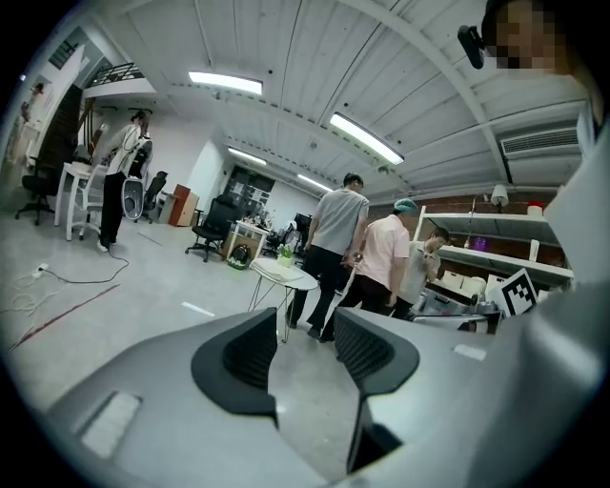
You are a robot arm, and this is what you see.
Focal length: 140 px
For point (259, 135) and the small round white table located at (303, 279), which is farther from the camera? Point (259, 135).
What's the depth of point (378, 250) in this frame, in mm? 1126 millimetres.
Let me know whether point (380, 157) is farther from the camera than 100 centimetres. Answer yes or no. Yes.
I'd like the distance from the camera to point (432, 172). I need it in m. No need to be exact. 2.16 metres.
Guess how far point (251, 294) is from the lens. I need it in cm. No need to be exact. 178 centimetres.
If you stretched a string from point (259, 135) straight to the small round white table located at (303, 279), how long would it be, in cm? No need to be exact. 397 centimetres.
